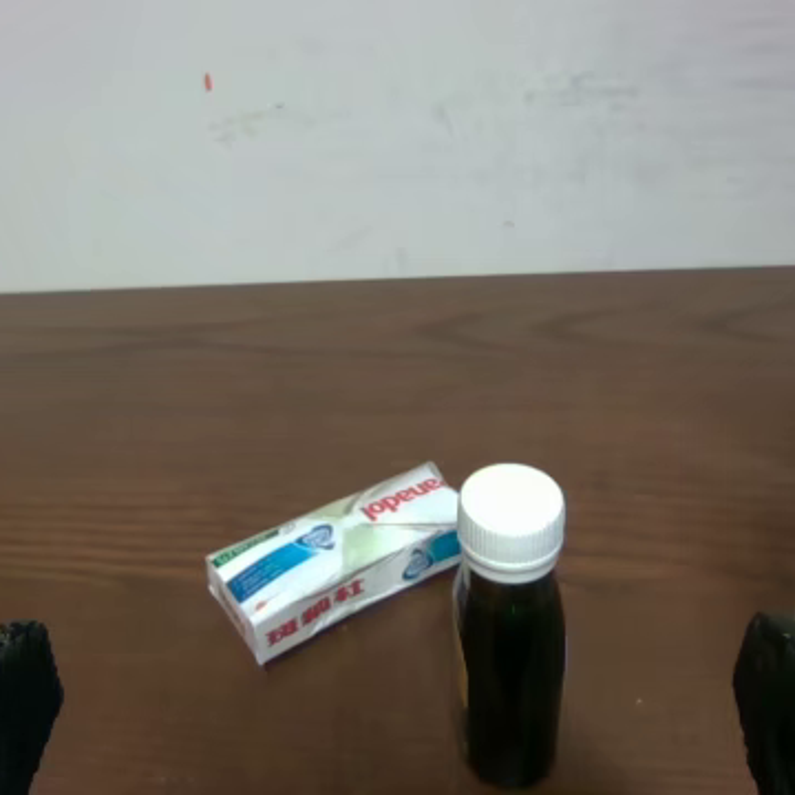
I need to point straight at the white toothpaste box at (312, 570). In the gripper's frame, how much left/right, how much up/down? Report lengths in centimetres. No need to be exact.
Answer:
left by 3, down by 12
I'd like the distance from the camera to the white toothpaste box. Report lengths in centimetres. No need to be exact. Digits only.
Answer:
29
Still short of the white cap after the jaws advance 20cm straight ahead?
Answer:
No.
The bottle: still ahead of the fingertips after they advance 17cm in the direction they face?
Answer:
No.
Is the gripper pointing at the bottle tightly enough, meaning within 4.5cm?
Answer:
No.
